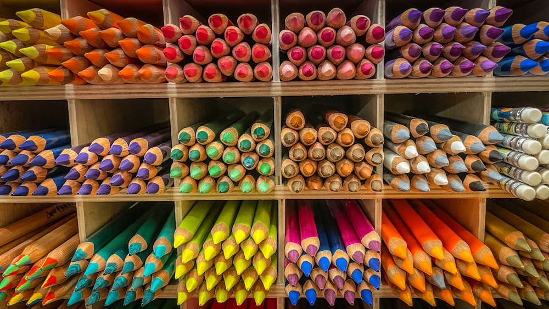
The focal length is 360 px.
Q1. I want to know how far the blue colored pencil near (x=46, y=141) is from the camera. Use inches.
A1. 5.9 inches

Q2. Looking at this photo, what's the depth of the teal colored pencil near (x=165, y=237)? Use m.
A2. 0.151 meters

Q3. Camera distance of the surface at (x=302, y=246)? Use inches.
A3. 5.7 inches

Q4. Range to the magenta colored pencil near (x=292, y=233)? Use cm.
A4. 15.5 centimeters

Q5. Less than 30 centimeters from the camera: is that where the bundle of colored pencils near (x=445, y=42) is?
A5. yes

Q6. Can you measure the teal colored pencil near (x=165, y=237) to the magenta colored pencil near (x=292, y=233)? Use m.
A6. 0.054 meters

